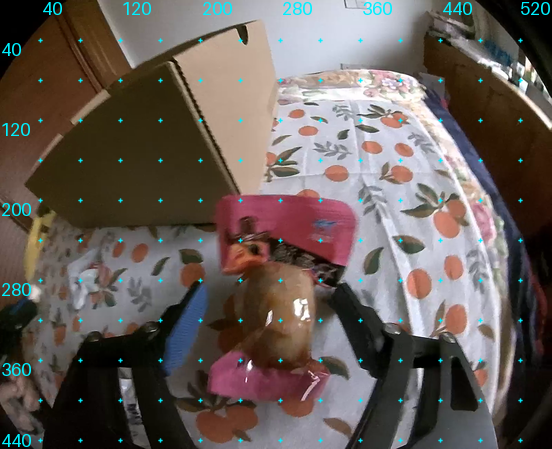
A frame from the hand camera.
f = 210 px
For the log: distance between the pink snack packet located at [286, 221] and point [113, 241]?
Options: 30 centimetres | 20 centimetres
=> 20 centimetres
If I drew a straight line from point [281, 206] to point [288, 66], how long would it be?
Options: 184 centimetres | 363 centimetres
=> 184 centimetres
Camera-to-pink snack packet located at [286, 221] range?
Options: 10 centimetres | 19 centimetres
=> 10 centimetres
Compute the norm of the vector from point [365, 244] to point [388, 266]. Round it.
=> 2 centimetres
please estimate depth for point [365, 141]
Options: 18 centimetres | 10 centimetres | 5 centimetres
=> 18 centimetres
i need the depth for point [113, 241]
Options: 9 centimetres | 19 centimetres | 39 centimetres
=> 19 centimetres
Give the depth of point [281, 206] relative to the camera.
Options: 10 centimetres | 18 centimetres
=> 10 centimetres
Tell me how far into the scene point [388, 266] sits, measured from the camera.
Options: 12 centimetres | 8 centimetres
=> 12 centimetres
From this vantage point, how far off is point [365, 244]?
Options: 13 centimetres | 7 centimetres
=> 13 centimetres
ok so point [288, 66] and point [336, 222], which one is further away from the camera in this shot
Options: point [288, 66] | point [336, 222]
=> point [288, 66]
